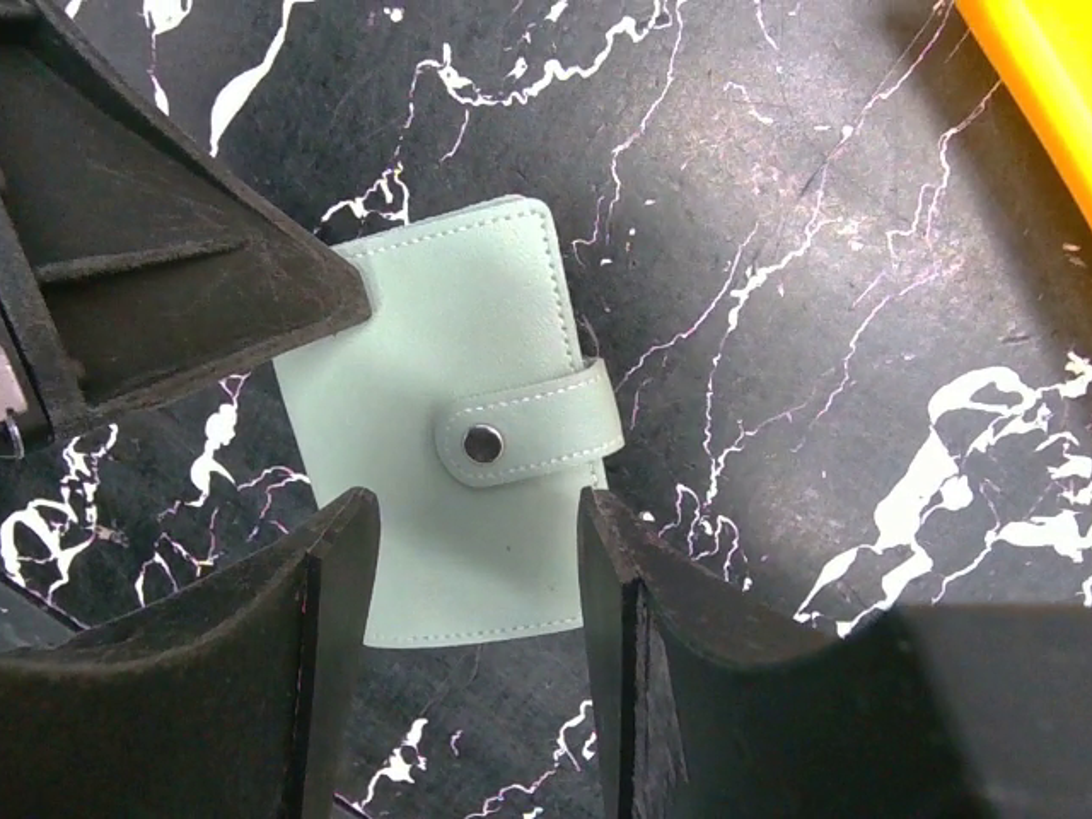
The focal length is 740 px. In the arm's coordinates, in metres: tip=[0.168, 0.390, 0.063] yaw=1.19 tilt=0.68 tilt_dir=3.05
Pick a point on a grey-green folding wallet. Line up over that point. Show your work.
Grey-green folding wallet: pixel (453, 405)
Going straight down, the gripper lands at: (505, 461)
Gap right in the picture ≈ -0.014 m
Gap up in the picture ≈ 0.013 m
Picture right, in the arm's axes = (cos(yaw), sin(yaw)) = (cos(1.19), sin(1.19)) = (0.372, 0.928)
Picture up, in the arm's axes = (-sin(yaw), cos(yaw)) = (-0.928, 0.372)
Move = gap right × picture right + gap up × picture up = -0.014 × (0.372, 0.928) + 0.013 × (-0.928, 0.372) = (-0.017, -0.008) m
Goal = tip + move = (0.168, 0.390) + (-0.017, -0.008) = (0.151, 0.382) m
Length of the move = √((-0.017)² + (-0.008)²) = 0.019 m
Lined up already (within 0.02 m)? 0.019 < 0.02, so yes
